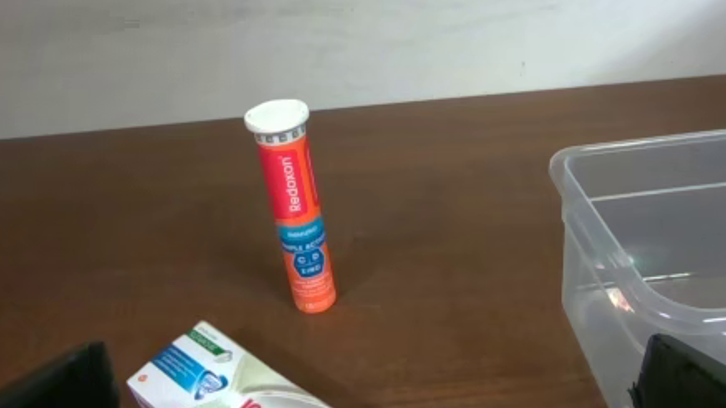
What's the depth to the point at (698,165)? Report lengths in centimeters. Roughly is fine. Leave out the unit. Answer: 29
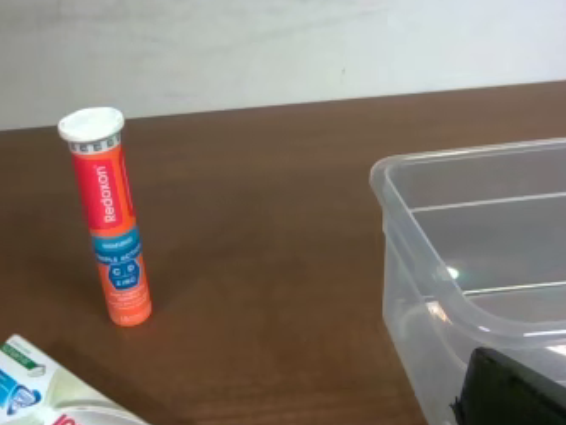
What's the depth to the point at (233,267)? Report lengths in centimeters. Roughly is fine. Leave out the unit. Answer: 39
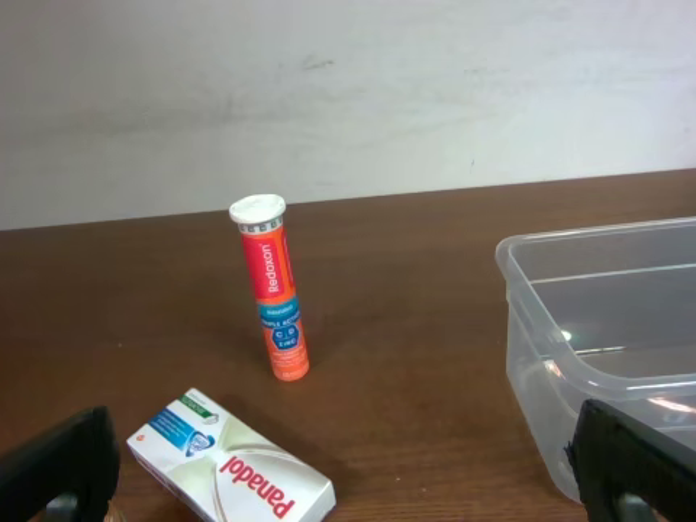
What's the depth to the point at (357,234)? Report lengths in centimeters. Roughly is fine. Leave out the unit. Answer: 53
